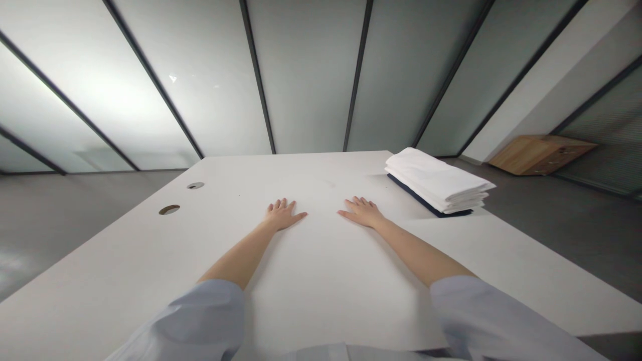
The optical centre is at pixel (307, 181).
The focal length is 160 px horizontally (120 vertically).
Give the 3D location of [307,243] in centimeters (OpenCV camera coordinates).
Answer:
(0.1, 21.3, 40.4)

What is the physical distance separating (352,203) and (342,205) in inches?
1.49

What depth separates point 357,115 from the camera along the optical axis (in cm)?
192.1

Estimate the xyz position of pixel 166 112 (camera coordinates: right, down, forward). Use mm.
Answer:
(-1613, -1043, 1780)

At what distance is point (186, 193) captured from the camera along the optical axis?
65.5 centimetres

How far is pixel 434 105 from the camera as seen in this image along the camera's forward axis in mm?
1885

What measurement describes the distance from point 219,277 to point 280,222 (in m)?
0.193

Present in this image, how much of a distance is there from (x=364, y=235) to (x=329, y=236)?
9.5 centimetres

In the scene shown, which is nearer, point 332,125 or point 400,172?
point 400,172

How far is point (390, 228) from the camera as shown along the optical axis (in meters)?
0.405

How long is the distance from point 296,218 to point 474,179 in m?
0.512

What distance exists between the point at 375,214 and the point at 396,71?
210.1 centimetres

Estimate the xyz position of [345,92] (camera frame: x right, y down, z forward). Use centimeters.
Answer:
(40.5, -125.6, 166.3)

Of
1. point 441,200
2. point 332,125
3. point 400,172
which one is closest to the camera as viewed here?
point 441,200

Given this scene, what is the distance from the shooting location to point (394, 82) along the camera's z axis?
5.455 feet

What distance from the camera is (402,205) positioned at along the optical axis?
0.549 metres

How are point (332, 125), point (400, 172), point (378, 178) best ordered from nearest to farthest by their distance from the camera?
1. point (400, 172)
2. point (378, 178)
3. point (332, 125)

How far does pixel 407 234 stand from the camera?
0.377 metres

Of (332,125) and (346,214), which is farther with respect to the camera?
(332,125)

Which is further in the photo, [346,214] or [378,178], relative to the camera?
[378,178]

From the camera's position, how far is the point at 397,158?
0.639m

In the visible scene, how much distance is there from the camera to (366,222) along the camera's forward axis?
44.9 cm

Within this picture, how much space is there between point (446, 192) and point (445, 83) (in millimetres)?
2187
